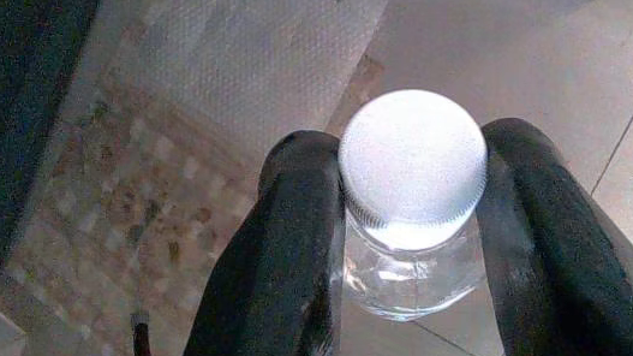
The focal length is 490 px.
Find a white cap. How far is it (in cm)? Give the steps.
Position in the image: (413, 149)
Edge pixels: (412, 90), (412, 249)
Apparent span = 249 - 90 = 159 px
Real span: about 3.0 cm
Depth = focal length * real span / apparent span = 490 * 3.0 / 159 = 9.2 cm
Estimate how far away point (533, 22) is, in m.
0.631
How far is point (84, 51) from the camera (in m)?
0.795
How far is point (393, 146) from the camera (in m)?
0.090
